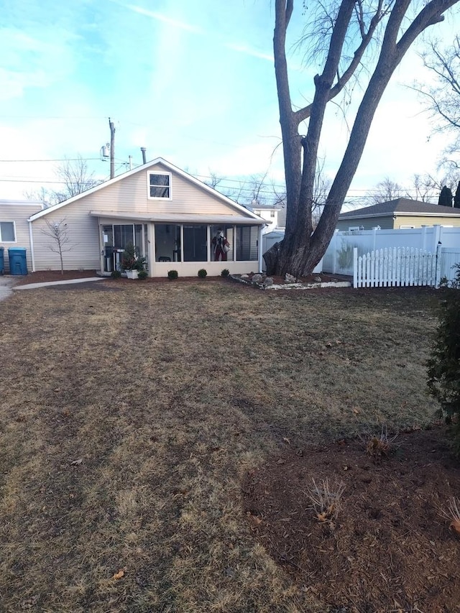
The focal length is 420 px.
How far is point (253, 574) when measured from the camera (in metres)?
2.09

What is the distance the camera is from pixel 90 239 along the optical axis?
18656mm

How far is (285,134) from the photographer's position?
14.7 m

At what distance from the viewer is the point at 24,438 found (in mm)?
3561

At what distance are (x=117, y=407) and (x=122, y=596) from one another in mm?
2345

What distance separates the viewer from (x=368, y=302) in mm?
10852

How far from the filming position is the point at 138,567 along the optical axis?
2170mm

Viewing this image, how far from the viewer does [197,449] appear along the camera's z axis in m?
3.39

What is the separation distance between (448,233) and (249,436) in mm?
12158

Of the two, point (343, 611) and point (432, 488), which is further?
point (432, 488)

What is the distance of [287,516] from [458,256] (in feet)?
38.5

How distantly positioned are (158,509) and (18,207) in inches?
727

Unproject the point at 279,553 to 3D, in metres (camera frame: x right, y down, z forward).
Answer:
(0.26, 1.29, 2.20)

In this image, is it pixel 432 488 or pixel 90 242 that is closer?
pixel 432 488

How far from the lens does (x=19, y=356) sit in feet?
19.3

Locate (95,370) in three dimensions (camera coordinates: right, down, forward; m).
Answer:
(-1.71, 0.81, 5.38)

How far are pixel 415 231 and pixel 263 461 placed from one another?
12566 millimetres

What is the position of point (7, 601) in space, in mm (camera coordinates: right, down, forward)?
(-1043, 1385, 1980)

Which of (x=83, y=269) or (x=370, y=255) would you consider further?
(x=83, y=269)

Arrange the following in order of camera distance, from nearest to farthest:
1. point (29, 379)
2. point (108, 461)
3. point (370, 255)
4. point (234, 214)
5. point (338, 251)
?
point (108, 461), point (29, 379), point (370, 255), point (338, 251), point (234, 214)

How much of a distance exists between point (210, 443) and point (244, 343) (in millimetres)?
3318

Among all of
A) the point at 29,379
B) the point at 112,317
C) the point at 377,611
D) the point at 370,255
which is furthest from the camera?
the point at 370,255

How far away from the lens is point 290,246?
14852mm
